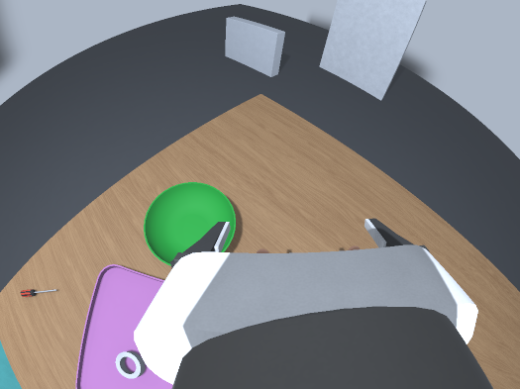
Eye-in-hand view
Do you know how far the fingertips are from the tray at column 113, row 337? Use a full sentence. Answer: The straight-line distance between the gripper tips and the tray is 16.4 inches.
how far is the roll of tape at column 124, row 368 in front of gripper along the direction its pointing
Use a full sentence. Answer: The fingertips would draw level with the roll of tape after a forward move of 0.4 inches.
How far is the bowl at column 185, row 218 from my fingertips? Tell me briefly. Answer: Measured from the fingertips, the bowl is 14.2 inches away.
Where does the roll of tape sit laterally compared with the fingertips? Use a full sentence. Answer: Taken left-right from the claw, the roll of tape is located 10.7 inches left.
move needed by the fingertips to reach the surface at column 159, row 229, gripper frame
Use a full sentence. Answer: Reaching the surface at column 159, row 229 means the fingers travel 9.6 inches left, 5.5 inches down and 9.2 inches forward.
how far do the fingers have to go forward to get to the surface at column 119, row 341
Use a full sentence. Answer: Projected onto the approach axis, the distance from the fingertips to the surface at column 119, row 341 comes to 2.0 inches.
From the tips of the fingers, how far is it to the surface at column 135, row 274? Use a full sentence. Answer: Measured at the fingertips, my distance to the surface at column 135, row 274 is 14.9 inches.
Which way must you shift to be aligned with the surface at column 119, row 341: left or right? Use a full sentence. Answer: The surface at column 119, row 341 lies to the gripper's left.
